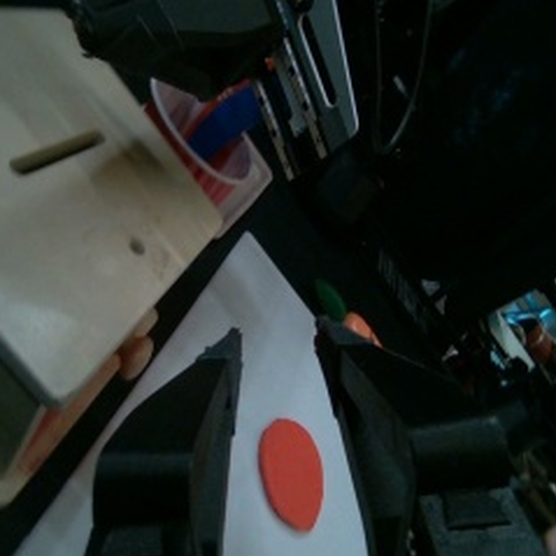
Which is the far one, the spot at pixel (56, 101) or the spot at pixel (261, 468)?

The spot at pixel (261, 468).

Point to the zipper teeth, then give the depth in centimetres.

I can't find the zipper teeth in this picture.

I'd like the distance from the camera to the flat red dough.

29.6 cm.

